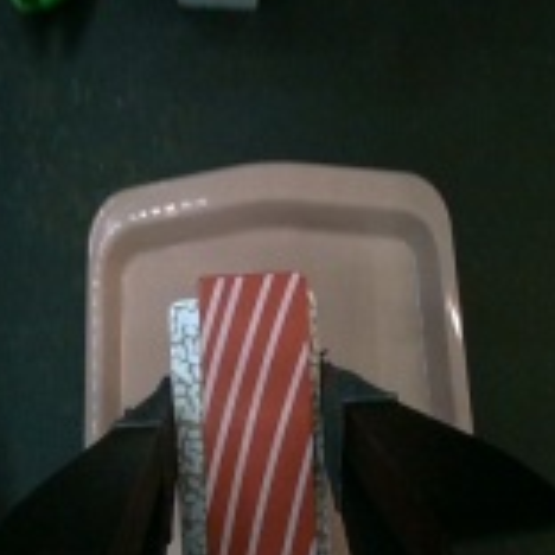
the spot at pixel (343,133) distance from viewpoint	25 cm
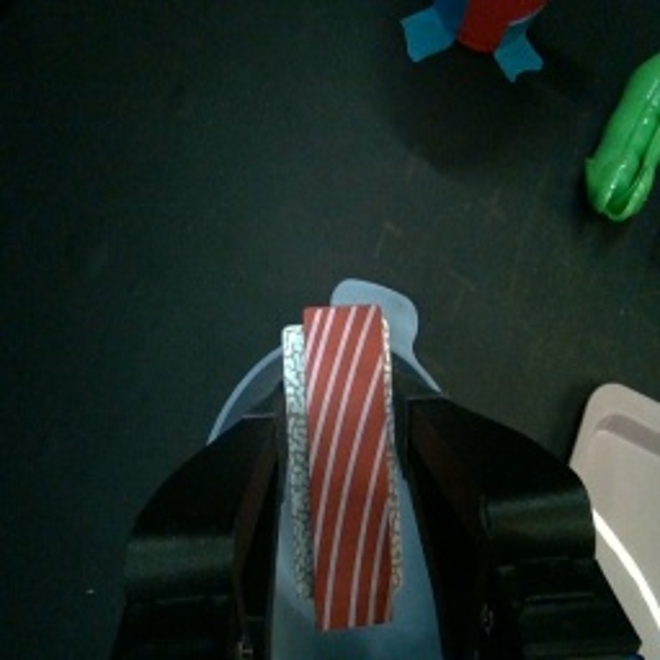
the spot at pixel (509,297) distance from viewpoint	23 cm
